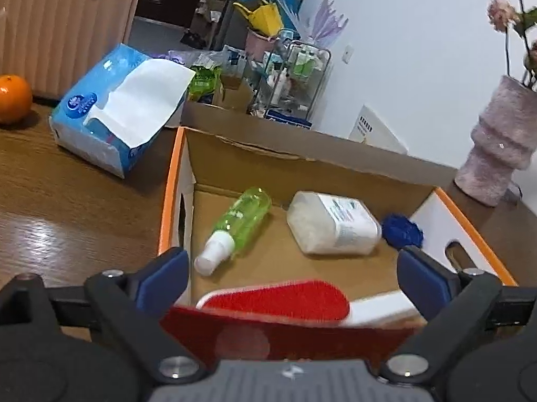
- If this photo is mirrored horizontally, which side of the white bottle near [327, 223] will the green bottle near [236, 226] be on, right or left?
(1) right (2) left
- 1
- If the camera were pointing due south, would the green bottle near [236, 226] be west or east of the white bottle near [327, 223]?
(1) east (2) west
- 1
